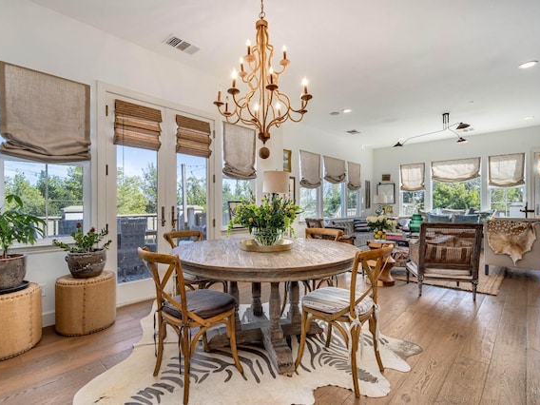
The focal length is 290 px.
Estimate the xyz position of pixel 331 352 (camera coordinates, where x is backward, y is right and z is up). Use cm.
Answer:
(-220, 46, -113)

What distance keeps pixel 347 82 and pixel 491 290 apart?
334 cm

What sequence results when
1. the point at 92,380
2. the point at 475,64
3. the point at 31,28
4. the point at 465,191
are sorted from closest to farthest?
1. the point at 92,380
2. the point at 31,28
3. the point at 475,64
4. the point at 465,191

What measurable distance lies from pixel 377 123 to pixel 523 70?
2618 mm

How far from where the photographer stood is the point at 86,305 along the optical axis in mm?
2429

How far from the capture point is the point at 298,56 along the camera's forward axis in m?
3.45

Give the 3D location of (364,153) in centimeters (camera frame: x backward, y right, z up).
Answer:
(-861, 278, 145)

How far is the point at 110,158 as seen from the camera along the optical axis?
3.00 m

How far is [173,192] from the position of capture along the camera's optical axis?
3513mm

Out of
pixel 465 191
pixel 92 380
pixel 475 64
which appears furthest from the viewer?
pixel 465 191

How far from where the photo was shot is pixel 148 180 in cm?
332

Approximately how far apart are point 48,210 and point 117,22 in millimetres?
1943

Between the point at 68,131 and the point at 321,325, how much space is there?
2980 millimetres

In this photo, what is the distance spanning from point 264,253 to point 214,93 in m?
2.83

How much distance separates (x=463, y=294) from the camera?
3629 mm

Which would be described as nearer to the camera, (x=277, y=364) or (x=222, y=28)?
(x=277, y=364)

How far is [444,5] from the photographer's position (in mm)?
2596

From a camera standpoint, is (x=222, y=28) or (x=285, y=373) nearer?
(x=285, y=373)

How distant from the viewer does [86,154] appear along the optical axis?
9.11ft

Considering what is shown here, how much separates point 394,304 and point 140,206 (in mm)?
3062

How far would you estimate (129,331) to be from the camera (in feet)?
8.22

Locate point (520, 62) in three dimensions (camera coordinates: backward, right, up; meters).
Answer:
(-3.66, 3.08, 1.73)

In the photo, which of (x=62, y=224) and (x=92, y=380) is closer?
(x=92, y=380)
